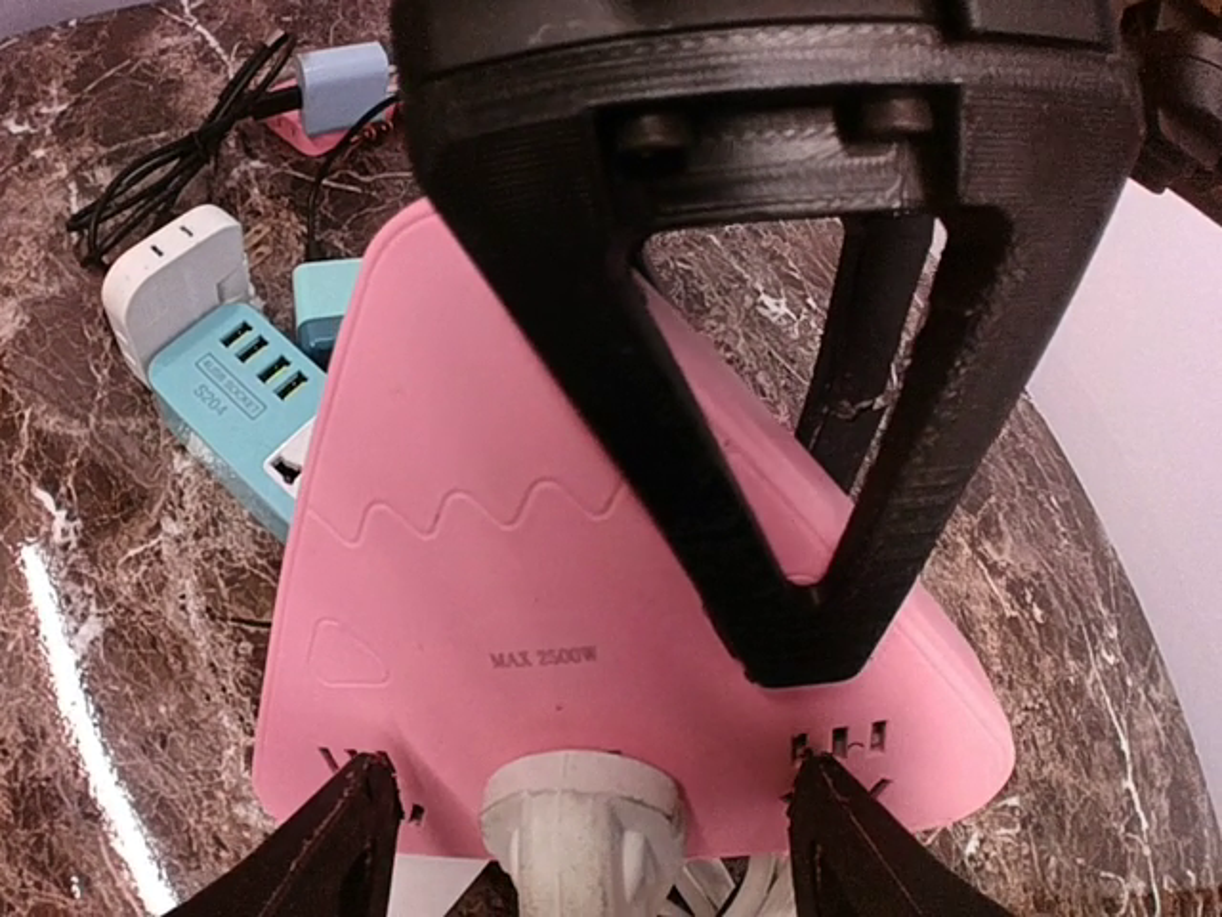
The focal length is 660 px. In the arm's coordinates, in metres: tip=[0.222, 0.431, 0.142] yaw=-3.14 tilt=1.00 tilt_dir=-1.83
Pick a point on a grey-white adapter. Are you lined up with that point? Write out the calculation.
Grey-white adapter: pixel (188, 268)
Spot straight below the gripper: (595, 792)
Error right in the picture ≈ -0.119 m
Error up in the picture ≈ 0.146 m
Picture right, in the arm's axes = (cos(yaw), sin(yaw)) = (cos(-3.14), sin(-3.14)) = (-1.000, -0.002)
Picture up, in the arm's axes = (-sin(yaw), cos(yaw)) = (0.002, -1.000)
Move = error right × picture right + error up × picture up = -0.119 × (-1.000, -0.002) + 0.146 × (0.002, -1.000) = (0.119, -0.146) m
New position = tip + move = (0.222, 0.431) + (0.119, -0.146) = (0.341, 0.285) m
Distance to move = √(0.119² + (-0.146)²) = 0.188 m
Lined up (within 0.02 m)? 0.188 ≥ 0.02, so no
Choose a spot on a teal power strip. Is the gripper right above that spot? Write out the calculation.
Teal power strip: pixel (235, 386)
Spot straight below the gripper: (595, 792)
Error right in the picture ≈ -0.094 m
Error up in the picture ≈ 0.120 m
Picture right, in the arm's axes = (cos(yaw), sin(yaw)) = (cos(-3.14), sin(-3.14)) = (-1.000, -0.002)
Picture up, in the arm's axes = (-sin(yaw), cos(yaw)) = (0.002, -1.000)
Move = error right × picture right + error up × picture up = -0.094 × (-1.000, -0.002) + 0.120 × (0.002, -1.000) = (0.094, -0.120) m
New position = tip + move = (0.222, 0.431) + (0.094, -0.120) = (0.316, 0.311) m
Distance to move = √(0.094² + (-0.120)²) = 0.152 m
Lined up (within 0.02 m)? 0.152 ≥ 0.02, so no
